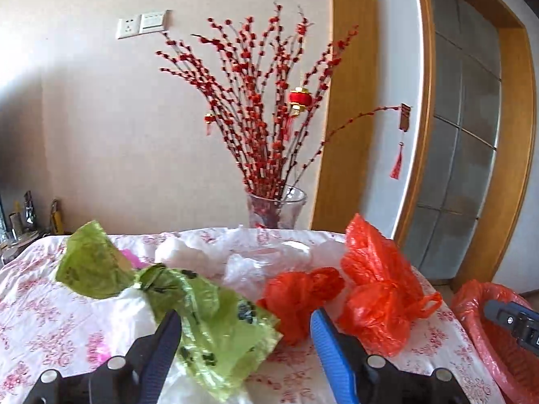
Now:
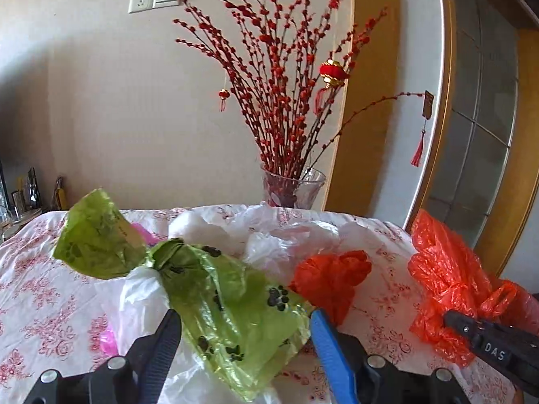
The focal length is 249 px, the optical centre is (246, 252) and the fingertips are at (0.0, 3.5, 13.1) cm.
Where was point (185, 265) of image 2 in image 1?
[168, 286]
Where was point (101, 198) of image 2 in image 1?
[95, 229]
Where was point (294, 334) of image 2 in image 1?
[261, 343]
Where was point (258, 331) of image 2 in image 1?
[230, 341]
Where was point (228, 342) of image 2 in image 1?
[204, 351]
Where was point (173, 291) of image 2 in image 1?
[157, 309]
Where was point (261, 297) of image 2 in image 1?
[232, 312]
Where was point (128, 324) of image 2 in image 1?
[121, 338]
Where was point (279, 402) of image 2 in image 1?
out of view
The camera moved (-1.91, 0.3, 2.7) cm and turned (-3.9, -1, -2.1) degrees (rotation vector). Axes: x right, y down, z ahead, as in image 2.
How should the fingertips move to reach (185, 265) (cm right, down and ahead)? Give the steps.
Match in image 1: (168, 286)
Lens distortion: too large to triangulate
Depth ≈ 16.6 cm
Right of the camera = (x - centre x) · depth / focal length = (185 - 246) · 16.6 / 249 = -4.1 cm
Down from the camera = (y - centre y) · depth / focal length = (265 - 252) · 16.6 / 249 = 0.9 cm
Offset = (right, down, depth) - fingertips = (-4.1, 0.9, 16.6) - (0.0, 3.5, 13.1) = (-4.1, -2.6, 3.5) cm
Is that point where the fingertips would close? no
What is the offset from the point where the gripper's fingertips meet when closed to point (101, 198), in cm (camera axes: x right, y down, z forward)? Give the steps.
Match in image 1: (95, 229)
Lens distortion: too large to triangulate
Depth ≈ 16.3 cm
Right of the camera ≈ -11.0 cm
Down from the camera ≈ -4.1 cm
Offset = (right, down, depth) - fingertips = (-11.0, -4.1, 16.3) - (0.0, 3.5, 13.1) = (-11.0, -7.6, 3.2) cm
Is that point where the fingertips would close? no
